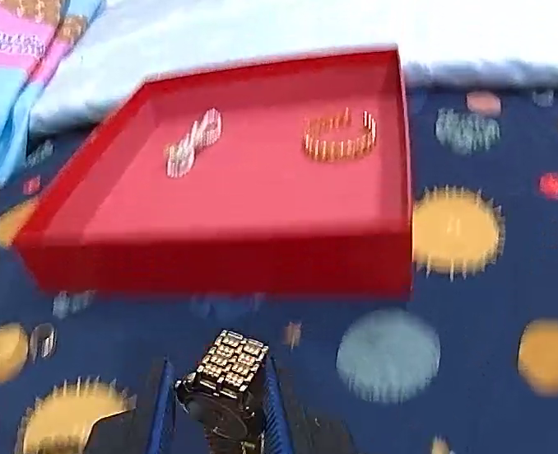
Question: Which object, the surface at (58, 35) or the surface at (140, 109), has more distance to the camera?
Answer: surface at (58, 35)

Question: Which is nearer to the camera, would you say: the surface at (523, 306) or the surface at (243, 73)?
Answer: surface at (523, 306)

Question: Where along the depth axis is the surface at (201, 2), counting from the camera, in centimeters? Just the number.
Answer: 70.4

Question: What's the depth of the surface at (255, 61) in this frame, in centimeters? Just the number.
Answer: 43.8

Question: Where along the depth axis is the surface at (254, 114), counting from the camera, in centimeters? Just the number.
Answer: 45.5

